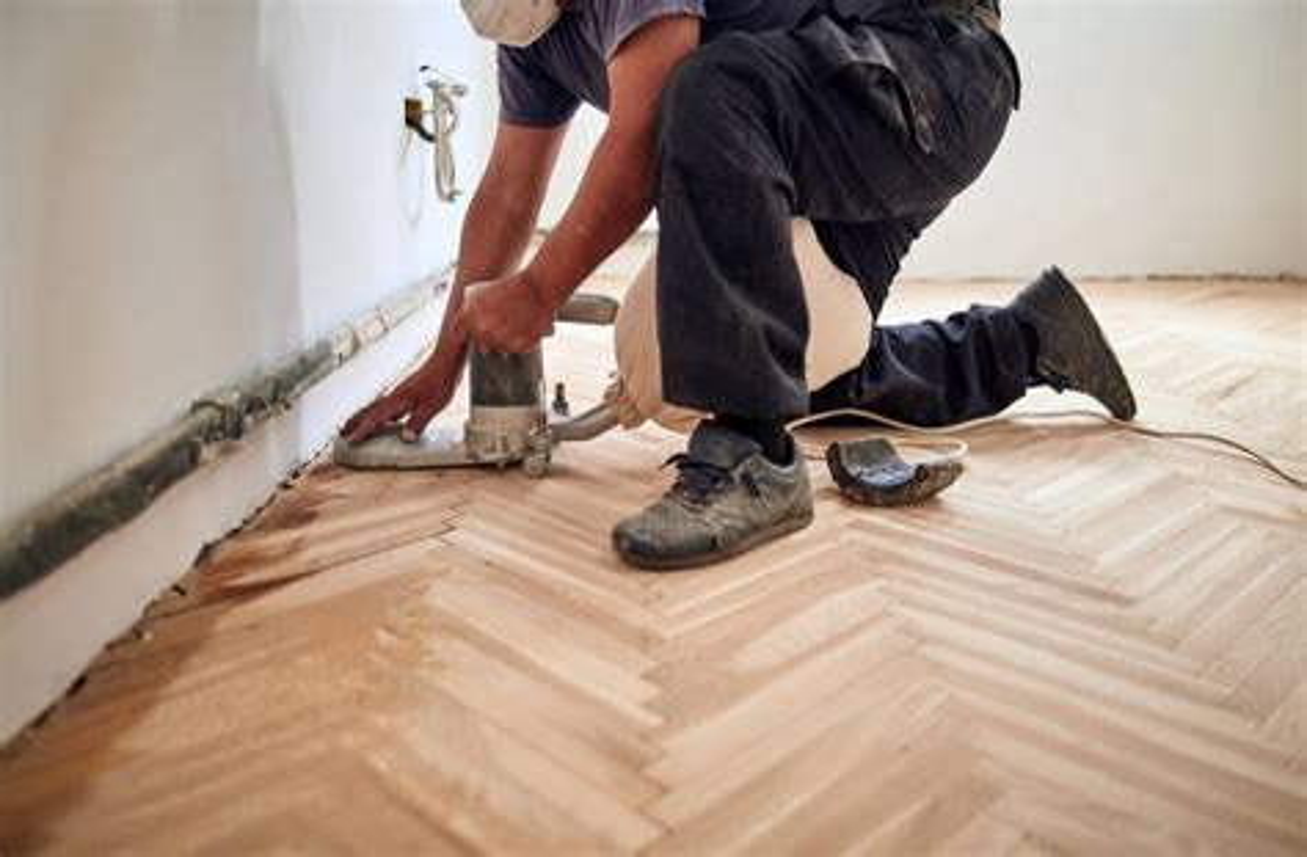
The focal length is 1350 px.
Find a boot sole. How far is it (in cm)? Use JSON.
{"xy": [723, 552], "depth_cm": 171.5}
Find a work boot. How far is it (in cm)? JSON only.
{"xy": [718, 505], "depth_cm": 173.9}
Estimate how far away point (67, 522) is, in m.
1.362
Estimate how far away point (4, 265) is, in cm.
128.9
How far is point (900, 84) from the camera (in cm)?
179.6
